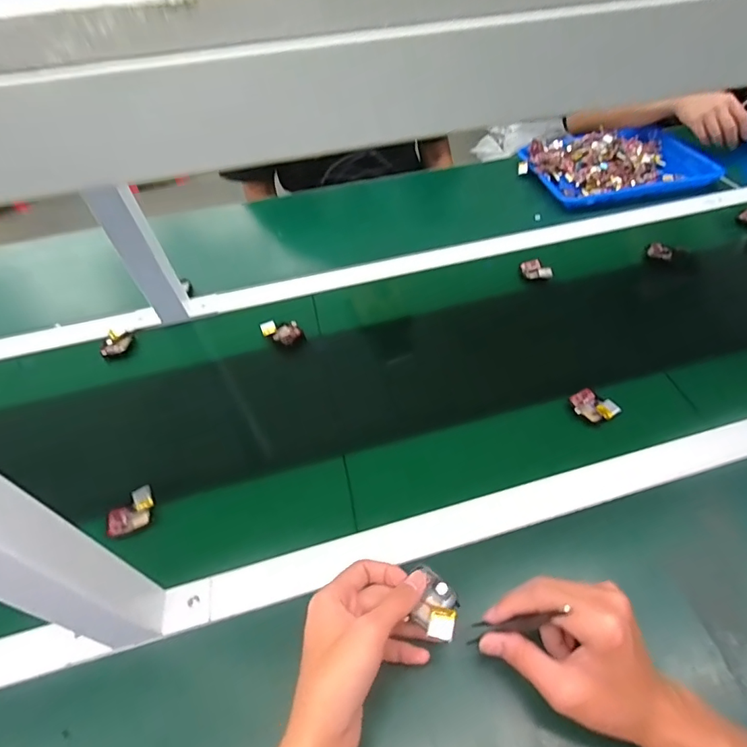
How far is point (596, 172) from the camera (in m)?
0.905
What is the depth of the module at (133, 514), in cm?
48.4
